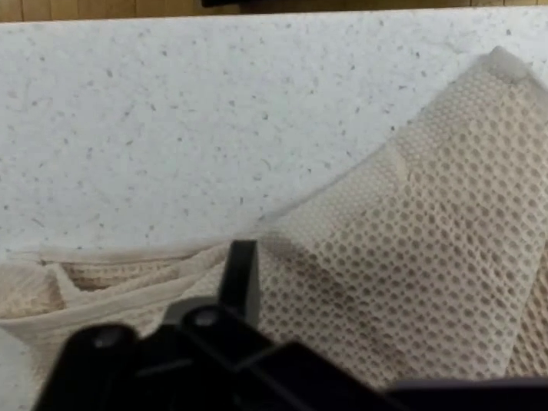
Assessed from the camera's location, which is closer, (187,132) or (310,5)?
(187,132)

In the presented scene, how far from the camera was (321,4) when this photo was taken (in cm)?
106.5

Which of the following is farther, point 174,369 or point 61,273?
point 61,273

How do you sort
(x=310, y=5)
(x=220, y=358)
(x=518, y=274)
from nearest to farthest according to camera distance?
(x=220, y=358)
(x=518, y=274)
(x=310, y=5)

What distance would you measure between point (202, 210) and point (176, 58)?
0.07 metres

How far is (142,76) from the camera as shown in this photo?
24.8 centimetres

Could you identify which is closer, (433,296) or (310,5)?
(433,296)

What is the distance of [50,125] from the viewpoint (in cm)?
25.9

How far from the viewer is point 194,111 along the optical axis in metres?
0.25

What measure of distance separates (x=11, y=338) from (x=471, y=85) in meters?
0.24

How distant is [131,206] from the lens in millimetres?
259

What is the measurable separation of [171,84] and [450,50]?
0.392 feet

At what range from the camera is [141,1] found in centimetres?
111.3

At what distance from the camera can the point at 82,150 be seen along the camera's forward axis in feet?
0.85

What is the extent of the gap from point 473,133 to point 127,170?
0.15m

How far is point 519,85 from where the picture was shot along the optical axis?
0.22 metres

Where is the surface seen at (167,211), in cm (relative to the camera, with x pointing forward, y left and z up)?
(25.7, 4.8, -0.3)

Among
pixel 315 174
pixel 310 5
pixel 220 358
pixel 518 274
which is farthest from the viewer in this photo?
pixel 310 5

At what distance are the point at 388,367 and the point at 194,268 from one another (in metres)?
0.09

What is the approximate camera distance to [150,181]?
0.26m

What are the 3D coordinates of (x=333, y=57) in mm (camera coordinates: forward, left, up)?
(235, -25, 63)

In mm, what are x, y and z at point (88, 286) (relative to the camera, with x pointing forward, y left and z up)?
(265, 86, -38)

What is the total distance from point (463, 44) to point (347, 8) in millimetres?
897
